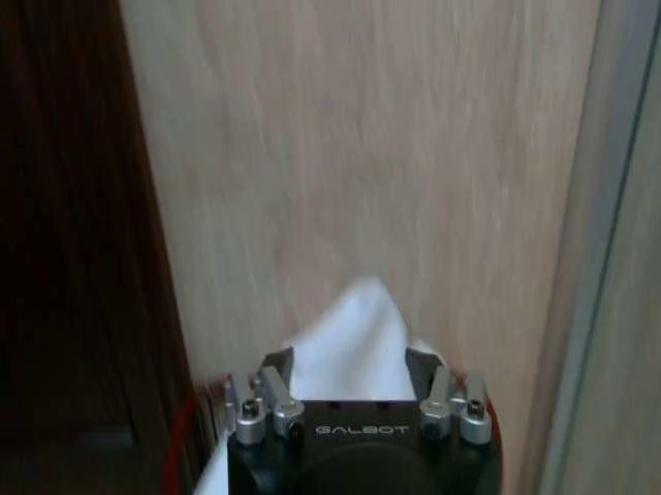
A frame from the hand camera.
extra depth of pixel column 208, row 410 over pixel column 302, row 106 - 0.104 m
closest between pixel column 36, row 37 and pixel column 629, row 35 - Pixel column 629, row 35
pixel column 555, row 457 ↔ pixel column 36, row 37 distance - 0.837 m
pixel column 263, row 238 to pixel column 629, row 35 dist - 0.417 m
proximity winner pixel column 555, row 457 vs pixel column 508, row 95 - Pixel column 508, row 95
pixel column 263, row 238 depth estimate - 0.427 m
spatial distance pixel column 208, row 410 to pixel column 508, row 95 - 0.504 m
